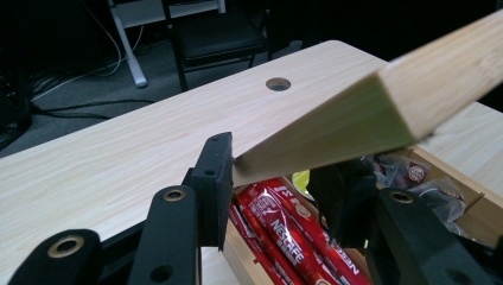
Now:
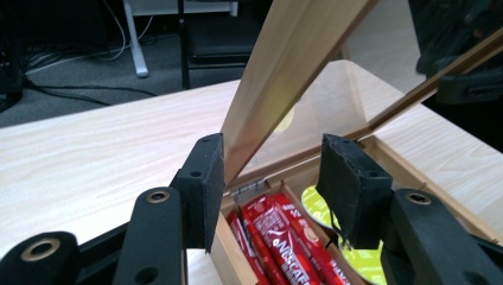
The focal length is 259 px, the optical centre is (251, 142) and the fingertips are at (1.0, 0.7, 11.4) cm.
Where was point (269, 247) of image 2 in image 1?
[264, 227]
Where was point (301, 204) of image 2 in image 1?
[293, 185]
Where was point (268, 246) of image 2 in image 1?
[263, 226]
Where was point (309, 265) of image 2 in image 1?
[301, 238]
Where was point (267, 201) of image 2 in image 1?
[260, 186]
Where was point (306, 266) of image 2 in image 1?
[299, 239]
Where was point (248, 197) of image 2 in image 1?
[244, 185]
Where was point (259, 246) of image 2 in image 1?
[255, 227]
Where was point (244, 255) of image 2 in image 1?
[243, 238]
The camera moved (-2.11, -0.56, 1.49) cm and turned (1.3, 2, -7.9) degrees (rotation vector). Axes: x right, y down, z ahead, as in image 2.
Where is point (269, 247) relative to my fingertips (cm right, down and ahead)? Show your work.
Same point in image 1: (264, 227)
Lens distortion: small
Corrected for the turn = (264, 227) rotated by (-1.3, -2, 7.9) degrees = (243, 234)
Parallax in x = 243 − 269 = -26 px
Pixels from centre = 243 − 251 = -8 px
Depth = (focal length × move right − pixels from centre × move ahead) / parallax = (259 × (-2.11) − (-8) × 1.49) / (-26) = (-546.49 − (-11.92)) / (-26) = -534.57 / (-26) = 20.6 cm
Right of the camera = (x − centre x) × depth / focal length = (269 − 251) × 20.6 / 259 = 1.4 cm
Down from the camera = (y − centre y) × depth / focal length = (247 − 142) × 20.6 / 259 = 8.4 cm
Offset = (right, down, depth) − fingertips = (1.4, 8.4, 20.6) − (1.0, 0.7, 11.4) = (0.4, 7.7, 9.2) cm
Between the fingers? no
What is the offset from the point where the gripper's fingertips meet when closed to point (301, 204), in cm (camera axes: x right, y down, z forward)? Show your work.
Same point in image 1: (293, 185)
Lens distortion: small
Corrected for the turn = (293, 185) rotated by (-1.3, -2, 7.9) degrees = (277, 196)
Parallax in x = 277 − 301 = -24 px
Pixels from centre = 277 − 251 = 26 px
Depth = (focal length × move right − pixels from centre × move ahead) / parallax = (259 × (-2.11) − 26 × 1.49) / (-24) = (-546.49 − 38.74) / (-24) = -585.23 / (-24) = 24.4 cm
Right of the camera = (x − centre x) × depth / focal length = (301 − 251) × 24.4 / 259 = 4.7 cm
Down from the camera = (y − centre y) × depth / focal length = (204 − 142) × 24.4 / 259 = 5.8 cm
Offset = (right, down, depth) − fingertips = (4.7, 5.8, 24.4) − (1.0, 0.7, 11.4) = (3.7, 5.1, 13.0) cm
Between the fingers? no
